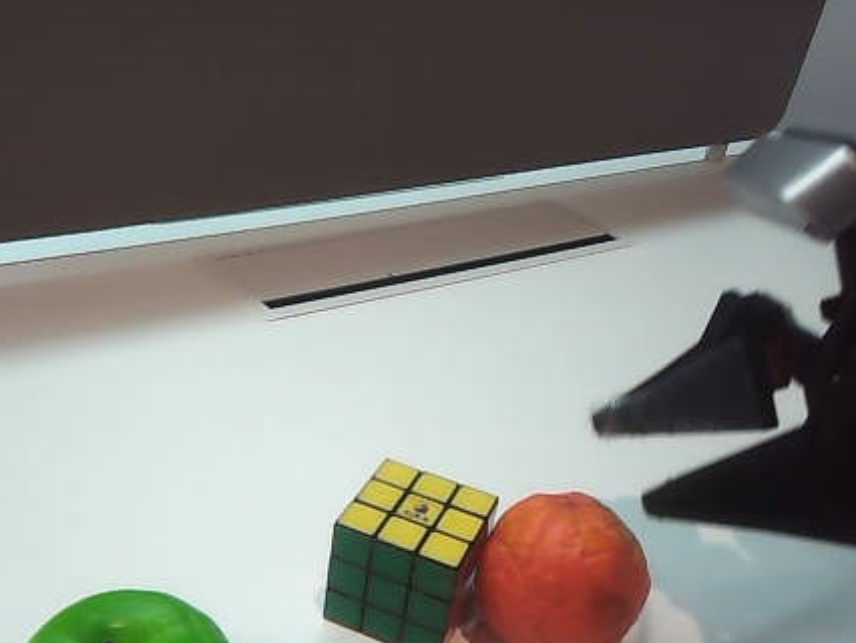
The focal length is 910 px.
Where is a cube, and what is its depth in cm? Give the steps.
Position in the image: (410, 537)
Edges: (374, 637), (433, 472)
Span in pixels = √((433 - 374)² + (637 - 472)²) = 175 px
Real span ≈ 7.9 cm
Distance from the camera = focal length × real span / span in pixels = 910 × 7.9 / 175 = 41.1 cm
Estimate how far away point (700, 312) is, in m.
0.733
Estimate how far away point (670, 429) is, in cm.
39.7
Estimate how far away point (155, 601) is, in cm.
32.5
